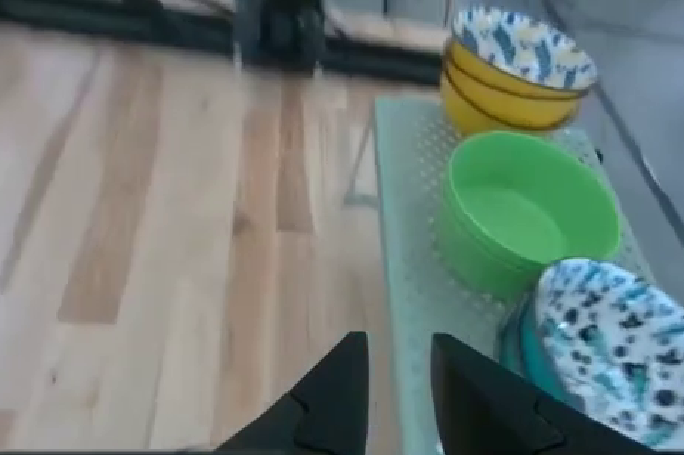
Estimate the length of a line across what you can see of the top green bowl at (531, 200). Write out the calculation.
Actual size: about 12.3 cm
Opposite edges: (452, 153), (612, 255)
Apparent size = sqrt((612 - 452)^2 + (255 - 153)^2) = 190 px
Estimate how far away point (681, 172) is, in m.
2.422
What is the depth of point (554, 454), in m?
0.057
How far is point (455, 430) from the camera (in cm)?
8.7
